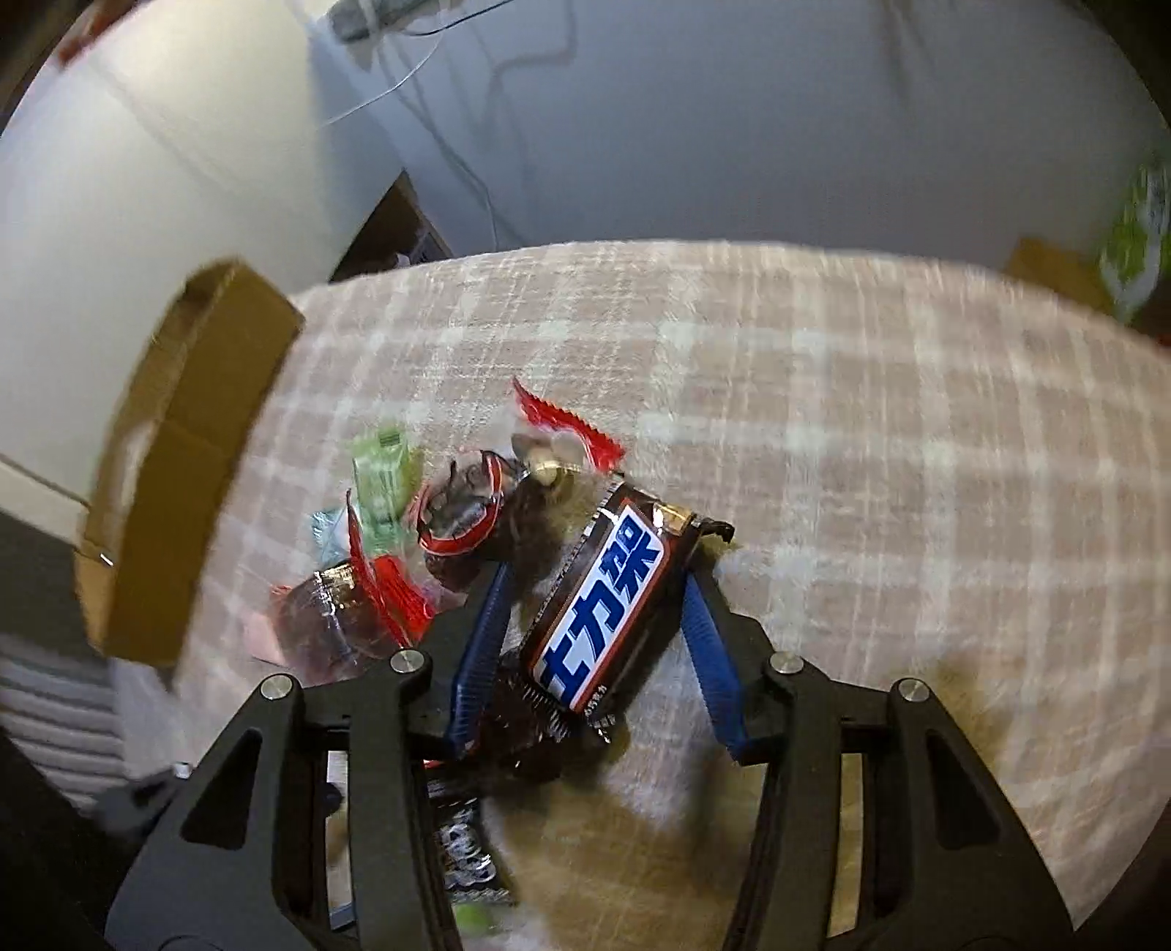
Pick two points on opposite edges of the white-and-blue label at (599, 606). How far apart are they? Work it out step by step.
Real size ~ 1.6 cm
Endpoints: (573, 595), (632, 621)
Size in pixels = sqrt((632 - 573)**2 + (621 - 595)**2) = 64 px
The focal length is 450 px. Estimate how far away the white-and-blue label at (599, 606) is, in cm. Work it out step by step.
Distance from the camera = focal length * real size / size in pixels = 450 * 1.6 / 64 = 11.2 cm
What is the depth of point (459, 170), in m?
0.57
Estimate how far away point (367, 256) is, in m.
0.64
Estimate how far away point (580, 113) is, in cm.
45.0
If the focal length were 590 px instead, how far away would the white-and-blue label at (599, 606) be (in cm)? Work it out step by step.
Distance from the camera = focal length * real size / size in pixels = 590 * 1.6 / 64 = 14.8 cm
